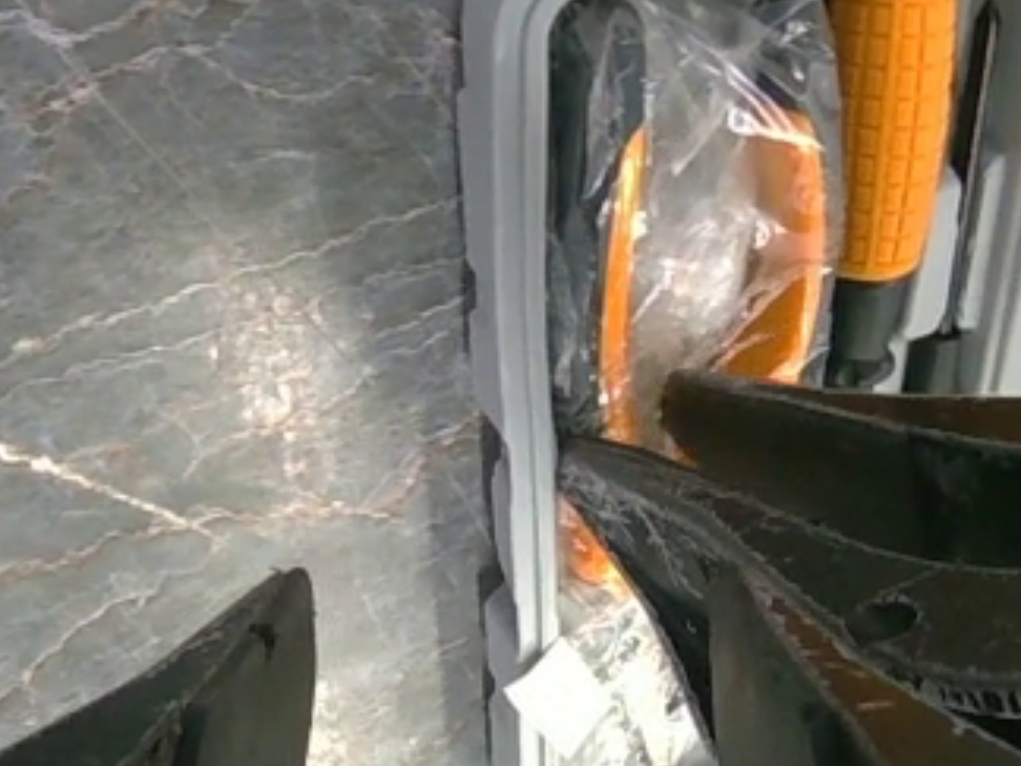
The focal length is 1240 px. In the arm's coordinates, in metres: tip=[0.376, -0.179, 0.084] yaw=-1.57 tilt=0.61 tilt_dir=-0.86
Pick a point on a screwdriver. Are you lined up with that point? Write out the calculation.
Screwdriver: pixel (890, 1)
Going straight down, the gripper lands at: (307, 374)
Gap right in the image: about 0.095 m
Gap up in the image: about 0.056 m
Image right, in the arm's axes = (cos(yaw), sin(yaw)) = (cos(-1.57), sin(-1.57)) = (0.001, -1.000)
Image up, in the arm's axes = (-sin(yaw), cos(yaw)) = (1.000, 0.001)
Move = gap right * image right + gap up * image up = 0.095 * (0.001, -1.000) + 0.056 * (1.000, 0.001) = (0.056, -0.095) m
Target = tip + move = (0.376, -0.179) + (0.056, -0.095) = (0.432, -0.274) m
Distance to move = sqrt(0.056^2 + (-0.095)^2) = 0.110 m
Lined up (within 0.02 m)? 0.110 >= 0.02, so no
